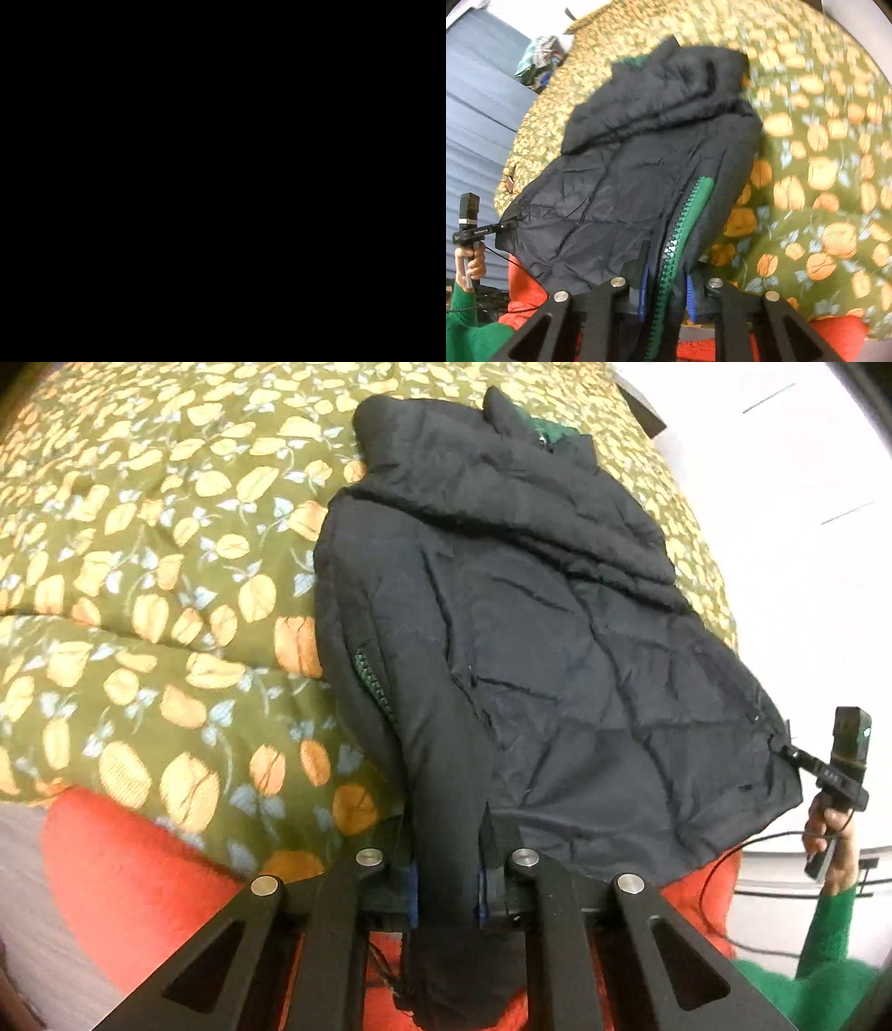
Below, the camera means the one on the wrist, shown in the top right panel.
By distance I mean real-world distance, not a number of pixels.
The Euclidean distance from pixel [760, 246] to pixel [667, 58] measures 434 mm.
Of pixel [679, 253] and pixel [760, 246], the lower depth value goes to pixel [679, 253].
Of the pair pixel [667, 58] and pixel [748, 199], the one farther out is pixel [667, 58].
